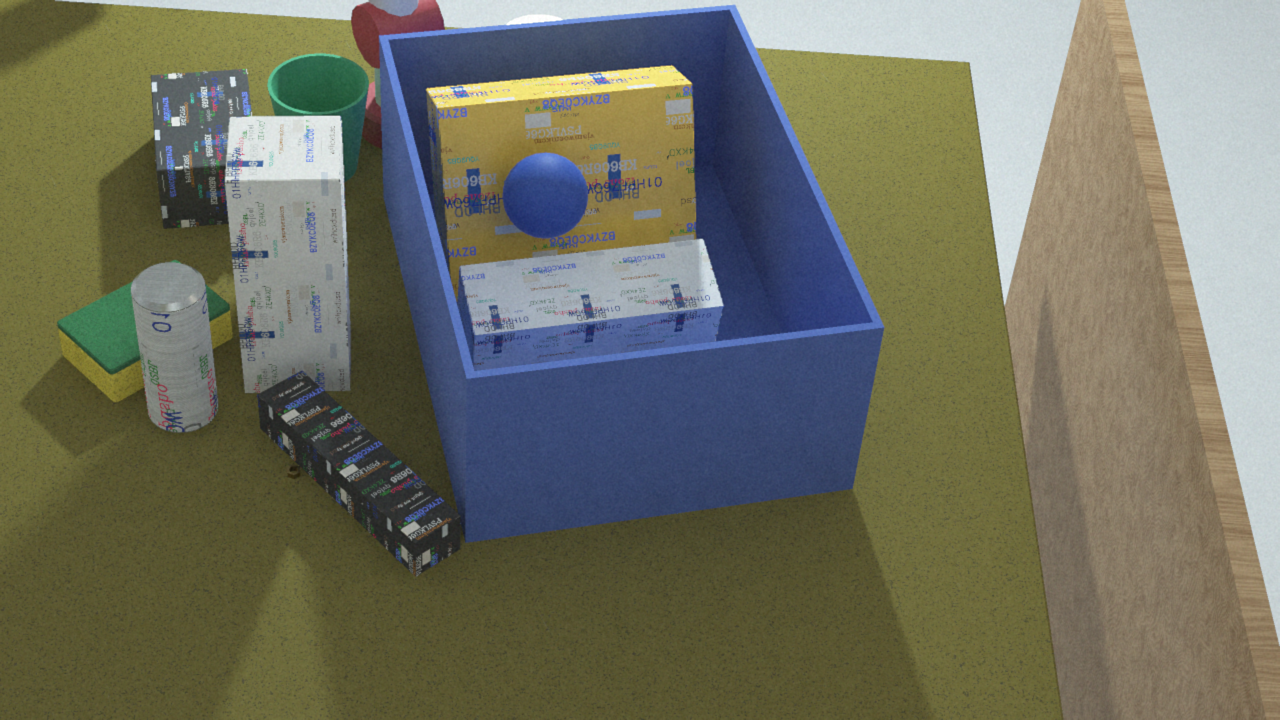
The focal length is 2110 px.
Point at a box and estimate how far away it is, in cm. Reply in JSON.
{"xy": [579, 125], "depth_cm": 167.2}
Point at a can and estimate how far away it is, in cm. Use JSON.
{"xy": [175, 346], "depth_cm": 154.8}
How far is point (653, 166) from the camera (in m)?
1.699
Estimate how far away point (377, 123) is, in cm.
185.3
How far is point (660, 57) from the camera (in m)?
1.787
